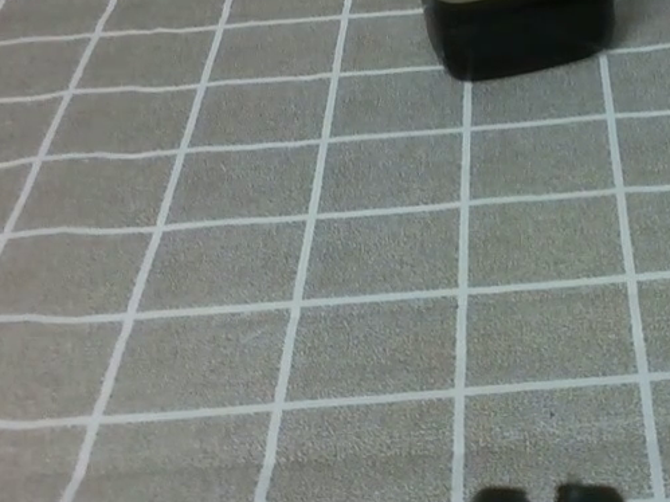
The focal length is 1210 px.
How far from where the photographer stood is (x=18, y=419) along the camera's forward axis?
1.087 ft

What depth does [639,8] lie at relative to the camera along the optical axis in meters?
0.439

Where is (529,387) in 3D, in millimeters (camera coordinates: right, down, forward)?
(49, 35, 306)

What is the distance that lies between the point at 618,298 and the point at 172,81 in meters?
0.198

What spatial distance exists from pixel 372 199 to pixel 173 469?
11.1 centimetres

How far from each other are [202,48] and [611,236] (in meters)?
0.189

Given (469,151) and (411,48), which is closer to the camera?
(469,151)

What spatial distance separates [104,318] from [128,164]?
7.5 cm

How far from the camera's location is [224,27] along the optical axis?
47.4 centimetres

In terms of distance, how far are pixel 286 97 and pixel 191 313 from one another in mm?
109

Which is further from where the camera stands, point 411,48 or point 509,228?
point 411,48

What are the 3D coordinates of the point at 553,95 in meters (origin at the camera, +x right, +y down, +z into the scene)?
(0.073, -0.053, 0.404)

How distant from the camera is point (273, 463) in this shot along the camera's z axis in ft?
0.995

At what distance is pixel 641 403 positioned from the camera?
295 mm

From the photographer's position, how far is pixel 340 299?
13.58 inches

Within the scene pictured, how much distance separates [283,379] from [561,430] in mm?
76

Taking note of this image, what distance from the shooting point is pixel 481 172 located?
1.241ft

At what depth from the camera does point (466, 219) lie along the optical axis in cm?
36.2

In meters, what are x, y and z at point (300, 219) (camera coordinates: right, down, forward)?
(-0.010, -0.010, 0.376)

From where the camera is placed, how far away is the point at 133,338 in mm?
347
